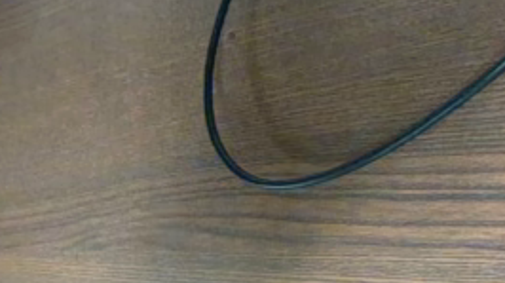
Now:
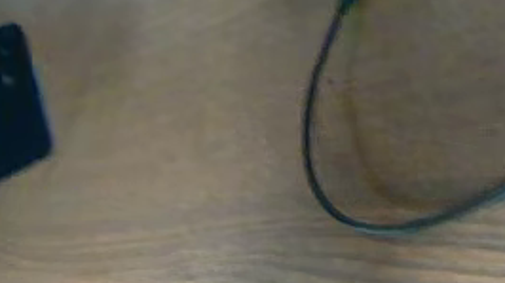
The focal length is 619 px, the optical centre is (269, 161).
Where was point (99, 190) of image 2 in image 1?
[3, 162]
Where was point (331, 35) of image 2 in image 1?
out of view
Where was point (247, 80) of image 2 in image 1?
[150, 39]
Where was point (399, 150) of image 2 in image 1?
[301, 105]
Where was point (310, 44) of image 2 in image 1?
out of view
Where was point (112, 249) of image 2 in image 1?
[19, 222]
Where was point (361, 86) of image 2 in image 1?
[262, 40]
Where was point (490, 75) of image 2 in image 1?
[386, 24]
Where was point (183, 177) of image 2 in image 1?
[88, 143]
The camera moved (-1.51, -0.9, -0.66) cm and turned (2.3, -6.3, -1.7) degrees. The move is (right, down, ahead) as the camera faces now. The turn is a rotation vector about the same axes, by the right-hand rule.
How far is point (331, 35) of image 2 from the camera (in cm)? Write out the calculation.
Same point in image 1: out of view, so can't triangulate
Depth by eye ≈ 33.7 cm
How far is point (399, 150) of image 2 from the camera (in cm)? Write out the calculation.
Same point in image 1: (301, 105)
Lens distortion: small
Without the rotation = (301, 105) rotated by (-2.3, 6.3, 1.7) degrees = (371, 131)
Disparity in x = 371 - 399 = -28 px
Pixels from centre = 371 - 269 = 102 px
Depth = (focal length · move right - pixels from centre · move ahead) / disparity = (619 · (-1.51) - 102 · (-0.66)) / (-28) = (-934.69 - (-67.32)) / (-28) = -867.37 / (-28) = 31.0 cm
